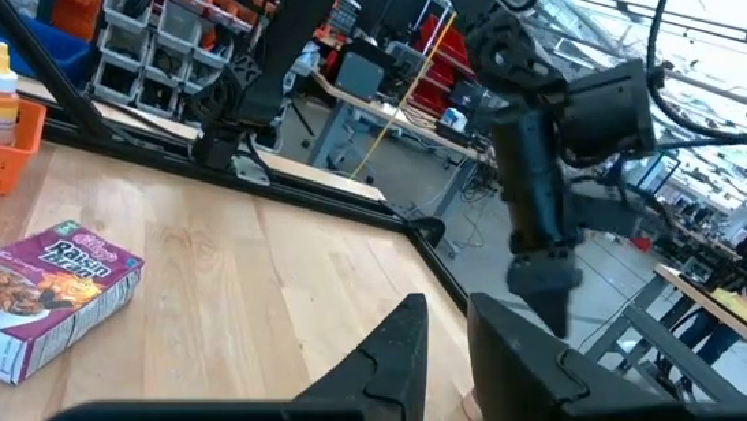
- required lateral move for the purple Raisin Bran box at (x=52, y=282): Left
- forward gap from the fingertips along the gripper's axis to the purple Raisin Bran box: 7.0 inches
